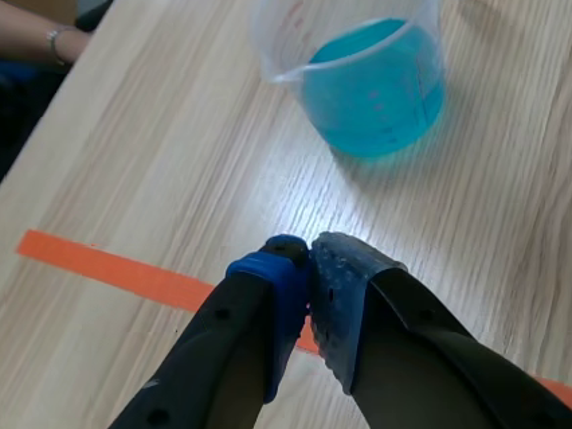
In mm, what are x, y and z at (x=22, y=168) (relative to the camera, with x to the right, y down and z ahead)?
(-222, -39, 437)

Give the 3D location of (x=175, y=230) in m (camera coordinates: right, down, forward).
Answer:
(-0.072, 0.011, 0.339)

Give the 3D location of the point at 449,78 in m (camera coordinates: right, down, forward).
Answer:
(0.095, -0.079, 0.314)

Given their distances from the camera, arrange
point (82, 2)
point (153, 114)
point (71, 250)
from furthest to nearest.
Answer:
point (82, 2), point (153, 114), point (71, 250)

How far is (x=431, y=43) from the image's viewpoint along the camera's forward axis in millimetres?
250

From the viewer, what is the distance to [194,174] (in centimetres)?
35.7

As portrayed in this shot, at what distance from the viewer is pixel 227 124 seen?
1.203 ft

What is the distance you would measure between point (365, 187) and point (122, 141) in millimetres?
202

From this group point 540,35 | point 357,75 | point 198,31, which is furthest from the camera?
point 198,31

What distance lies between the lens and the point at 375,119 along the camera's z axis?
26.5 centimetres

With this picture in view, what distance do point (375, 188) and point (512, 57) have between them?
108 millimetres

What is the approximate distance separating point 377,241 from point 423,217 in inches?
1.04

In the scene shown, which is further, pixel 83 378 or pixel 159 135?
pixel 159 135

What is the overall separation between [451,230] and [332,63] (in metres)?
0.104

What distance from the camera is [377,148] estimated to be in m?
0.289

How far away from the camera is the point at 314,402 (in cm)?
25.2

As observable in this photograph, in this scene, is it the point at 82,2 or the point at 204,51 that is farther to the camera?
the point at 82,2

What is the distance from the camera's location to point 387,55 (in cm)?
23.1

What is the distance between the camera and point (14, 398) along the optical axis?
32.4cm

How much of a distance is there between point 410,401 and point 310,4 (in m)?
0.256

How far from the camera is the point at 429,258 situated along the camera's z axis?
10.45 inches

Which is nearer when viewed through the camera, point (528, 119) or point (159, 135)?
point (528, 119)
